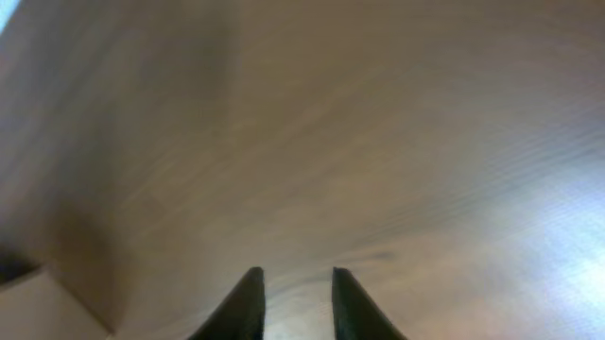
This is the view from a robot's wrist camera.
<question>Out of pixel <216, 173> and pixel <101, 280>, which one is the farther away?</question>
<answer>pixel <101, 280></answer>
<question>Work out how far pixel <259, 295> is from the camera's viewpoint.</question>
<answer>~7.9 cm</answer>
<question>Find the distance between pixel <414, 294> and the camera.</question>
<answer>~26.0 cm</answer>
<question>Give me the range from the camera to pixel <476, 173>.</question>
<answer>~22.7 cm</answer>
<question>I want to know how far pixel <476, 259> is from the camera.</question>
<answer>~23.9 cm</answer>
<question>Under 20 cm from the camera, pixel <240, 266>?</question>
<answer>nope</answer>
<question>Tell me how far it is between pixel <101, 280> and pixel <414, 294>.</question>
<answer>~37.4 cm</answer>
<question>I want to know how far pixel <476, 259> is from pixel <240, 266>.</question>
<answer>~21.4 cm</answer>
